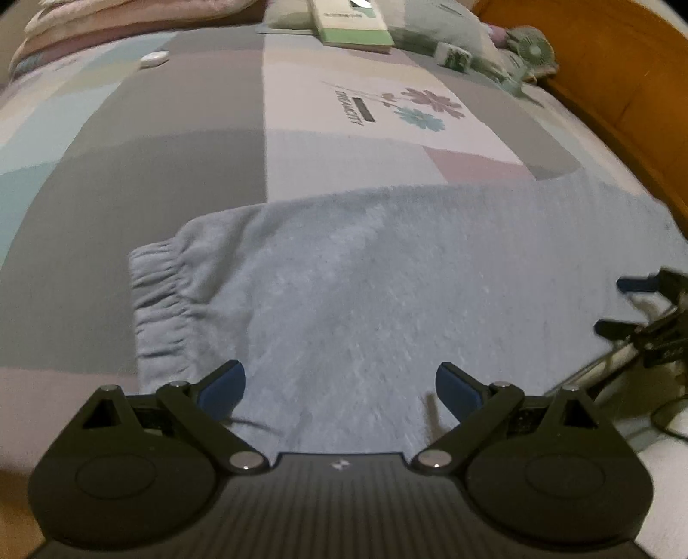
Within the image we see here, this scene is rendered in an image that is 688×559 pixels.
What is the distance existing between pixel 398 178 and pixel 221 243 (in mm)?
178

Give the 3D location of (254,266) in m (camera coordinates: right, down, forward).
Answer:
(-0.051, -0.014, 0.184)

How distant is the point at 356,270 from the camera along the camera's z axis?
201 millimetres

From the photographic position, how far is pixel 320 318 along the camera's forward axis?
0.177 meters

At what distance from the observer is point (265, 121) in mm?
299

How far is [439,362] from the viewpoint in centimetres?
17.8

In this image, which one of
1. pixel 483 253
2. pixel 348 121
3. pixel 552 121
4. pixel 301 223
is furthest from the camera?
pixel 552 121

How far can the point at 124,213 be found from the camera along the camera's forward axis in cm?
19.9

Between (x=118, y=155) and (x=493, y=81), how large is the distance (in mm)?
897

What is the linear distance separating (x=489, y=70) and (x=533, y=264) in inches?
30.89

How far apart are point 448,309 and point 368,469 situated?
6.20 inches

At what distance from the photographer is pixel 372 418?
152mm

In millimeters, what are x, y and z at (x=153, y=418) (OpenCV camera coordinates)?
(-58, 40, 81)

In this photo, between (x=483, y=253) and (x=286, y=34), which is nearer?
(x=483, y=253)

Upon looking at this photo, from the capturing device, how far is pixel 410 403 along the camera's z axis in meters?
0.160

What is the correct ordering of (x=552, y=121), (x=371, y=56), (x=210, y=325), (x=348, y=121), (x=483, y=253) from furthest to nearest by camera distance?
(x=552, y=121)
(x=371, y=56)
(x=348, y=121)
(x=483, y=253)
(x=210, y=325)

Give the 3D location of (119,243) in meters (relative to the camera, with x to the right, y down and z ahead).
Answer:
(-0.155, -0.032, 0.184)

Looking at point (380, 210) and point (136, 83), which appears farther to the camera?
point (136, 83)

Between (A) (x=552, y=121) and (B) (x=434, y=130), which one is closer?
(B) (x=434, y=130)

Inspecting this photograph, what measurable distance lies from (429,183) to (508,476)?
278 millimetres

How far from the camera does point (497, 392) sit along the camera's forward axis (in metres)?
0.093

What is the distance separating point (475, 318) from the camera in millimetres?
201

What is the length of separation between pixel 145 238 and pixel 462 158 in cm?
33.7
